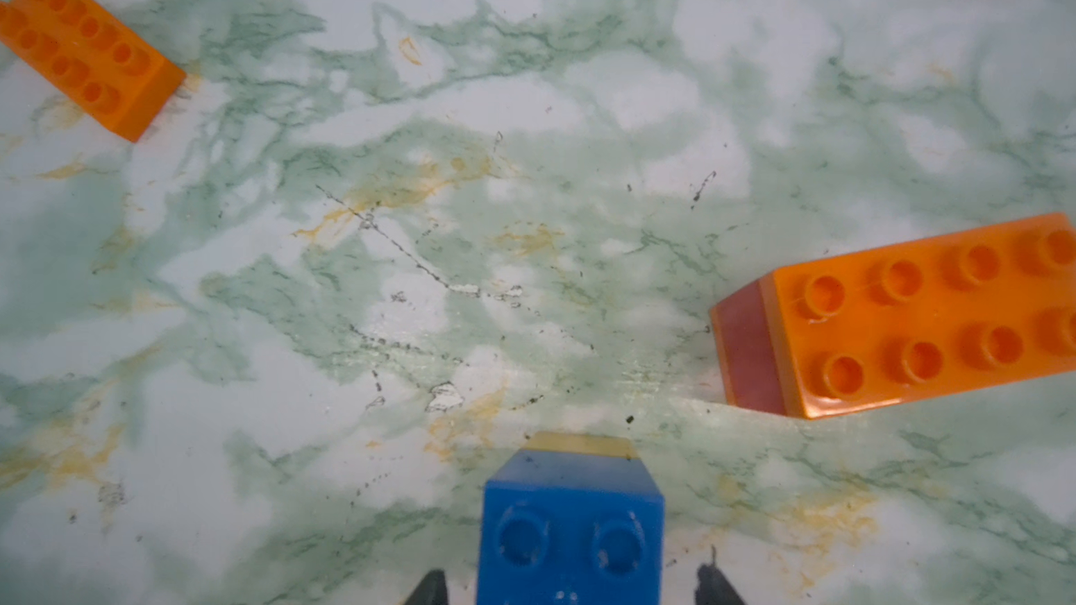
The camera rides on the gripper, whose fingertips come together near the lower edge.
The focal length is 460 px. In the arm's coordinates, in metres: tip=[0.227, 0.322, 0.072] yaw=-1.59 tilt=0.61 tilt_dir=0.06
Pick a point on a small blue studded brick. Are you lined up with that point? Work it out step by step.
Small blue studded brick: at (568, 558)
Going straight down, the gripper lands at: (583, 600)
Offset right in the image ≈ -0.003 m
Offset up in the image ≈ 0.012 m
Image right, in the arm's axes = (cos(yaw), sin(yaw)) = (cos(-1.59), sin(-1.59)) = (-0.019, -1.000)
Image up, in the arm's axes = (-sin(yaw), cos(yaw)) = (1.000, -0.019)
Move = offset right × image right + offset up × image up = -0.003 × (-0.019, -1.000) + 0.012 × (1.000, -0.019) = (0.012, 0.003) m
Goal = tip + move = (0.227, 0.322) + (0.012, 0.003) = (0.239, 0.325) m
Distance to move = √(0.012² + 0.003²) = 0.012 m
Lined up (within 0.02 m)? 0.012 < 0.02, so yes
